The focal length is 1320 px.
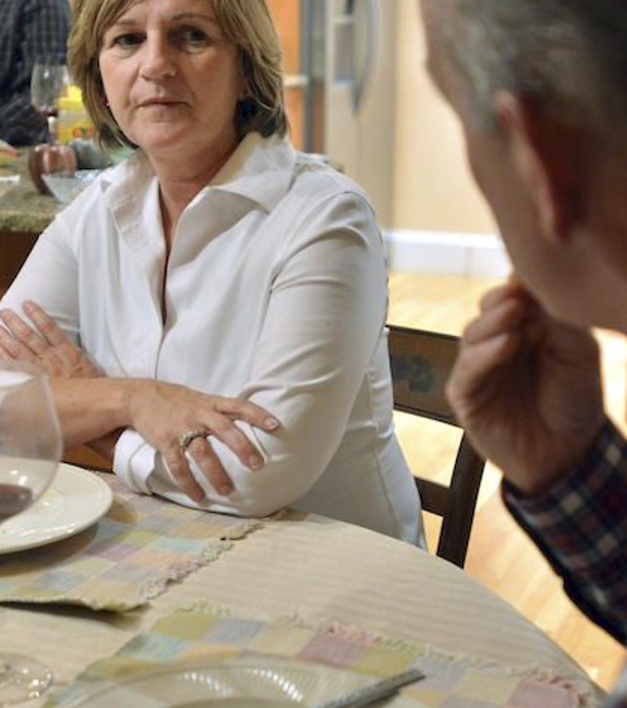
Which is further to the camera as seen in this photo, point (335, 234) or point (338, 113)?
point (338, 113)

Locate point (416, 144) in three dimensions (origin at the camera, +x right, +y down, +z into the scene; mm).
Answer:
(518, -1056, 6692)

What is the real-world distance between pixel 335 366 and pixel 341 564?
369mm

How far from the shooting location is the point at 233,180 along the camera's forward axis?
1.79 meters

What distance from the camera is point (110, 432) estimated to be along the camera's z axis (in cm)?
168

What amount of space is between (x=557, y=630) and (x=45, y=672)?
79.4 inches

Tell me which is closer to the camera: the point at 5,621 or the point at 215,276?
the point at 5,621

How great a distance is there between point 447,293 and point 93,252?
448 centimetres

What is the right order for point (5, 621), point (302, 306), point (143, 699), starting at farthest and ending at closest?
point (302, 306)
point (5, 621)
point (143, 699)

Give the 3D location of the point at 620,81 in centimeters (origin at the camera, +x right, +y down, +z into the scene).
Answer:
(15, -14, 67)

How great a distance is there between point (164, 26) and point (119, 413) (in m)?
0.55

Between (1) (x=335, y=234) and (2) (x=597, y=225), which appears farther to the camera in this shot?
(1) (x=335, y=234)

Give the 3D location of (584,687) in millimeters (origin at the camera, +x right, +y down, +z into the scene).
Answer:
(213, 263, 1043)

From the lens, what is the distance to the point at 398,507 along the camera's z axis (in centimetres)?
177

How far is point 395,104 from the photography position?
262 inches

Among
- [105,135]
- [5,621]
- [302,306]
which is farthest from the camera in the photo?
[105,135]

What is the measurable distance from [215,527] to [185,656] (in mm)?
315

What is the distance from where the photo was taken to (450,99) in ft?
2.56

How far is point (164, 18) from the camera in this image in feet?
5.90

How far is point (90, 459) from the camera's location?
2722mm

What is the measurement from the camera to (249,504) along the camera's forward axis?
1441 millimetres

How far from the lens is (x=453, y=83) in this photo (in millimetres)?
766

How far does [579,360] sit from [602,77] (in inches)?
17.6
